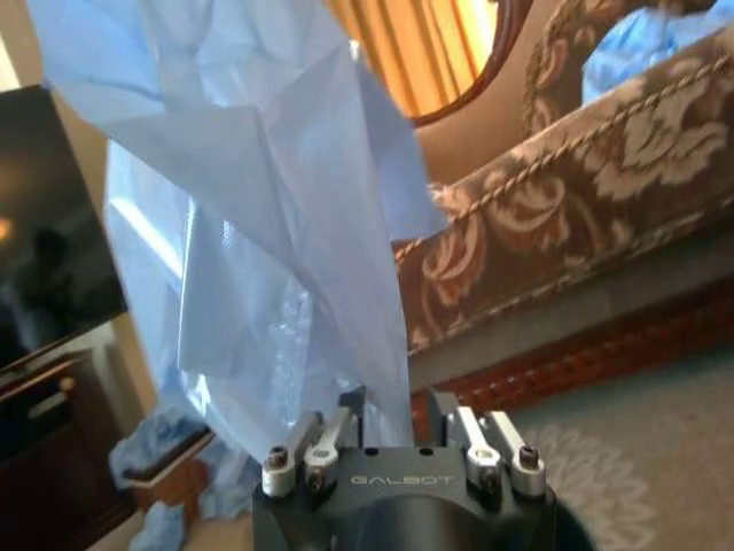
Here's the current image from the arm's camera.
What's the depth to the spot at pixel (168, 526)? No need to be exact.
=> Maybe 118 centimeters.
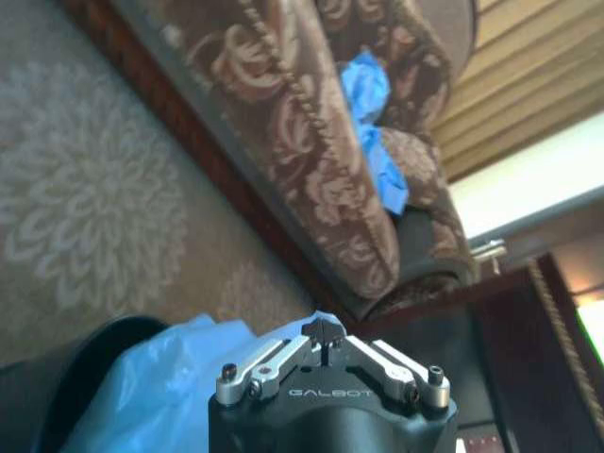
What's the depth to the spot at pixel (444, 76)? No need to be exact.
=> Maybe 153 centimeters.
